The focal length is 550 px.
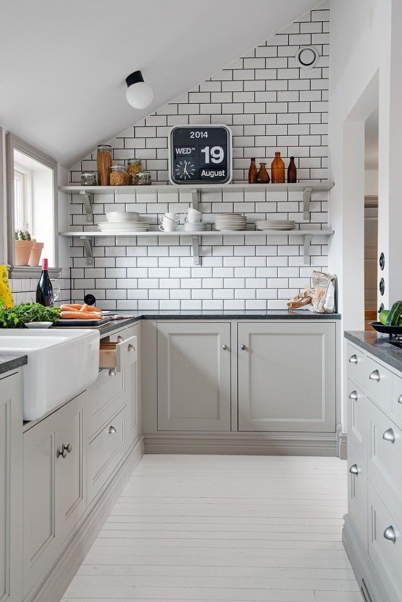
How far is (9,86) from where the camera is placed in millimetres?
2775

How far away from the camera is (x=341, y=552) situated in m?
2.33

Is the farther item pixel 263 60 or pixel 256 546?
pixel 263 60

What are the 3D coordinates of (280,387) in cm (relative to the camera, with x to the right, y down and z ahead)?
(53, 58, 366)

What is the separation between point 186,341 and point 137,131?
1.71 metres

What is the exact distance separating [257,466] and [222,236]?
172 centimetres

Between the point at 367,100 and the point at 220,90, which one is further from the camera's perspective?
the point at 220,90

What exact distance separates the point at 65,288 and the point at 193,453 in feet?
5.18

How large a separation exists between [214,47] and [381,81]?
1577 mm

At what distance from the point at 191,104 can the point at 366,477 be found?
3157mm

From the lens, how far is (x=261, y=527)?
8.46ft

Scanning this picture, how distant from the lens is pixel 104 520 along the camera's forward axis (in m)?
2.63

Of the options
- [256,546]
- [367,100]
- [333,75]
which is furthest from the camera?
[333,75]

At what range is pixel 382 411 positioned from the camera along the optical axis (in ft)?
5.72

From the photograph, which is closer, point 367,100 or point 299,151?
point 367,100

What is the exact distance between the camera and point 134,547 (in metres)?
2.39

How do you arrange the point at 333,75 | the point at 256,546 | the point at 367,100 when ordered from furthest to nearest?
1. the point at 333,75
2. the point at 367,100
3. the point at 256,546

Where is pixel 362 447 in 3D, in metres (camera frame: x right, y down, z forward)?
(0.60, 0.55, 2.04)

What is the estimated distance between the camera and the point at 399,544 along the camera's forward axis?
4.98ft

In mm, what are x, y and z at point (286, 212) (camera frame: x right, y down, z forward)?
(657, -677, 4188)

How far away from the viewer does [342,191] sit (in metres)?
3.64

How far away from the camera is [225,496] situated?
2.96 meters

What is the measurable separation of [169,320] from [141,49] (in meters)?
1.69
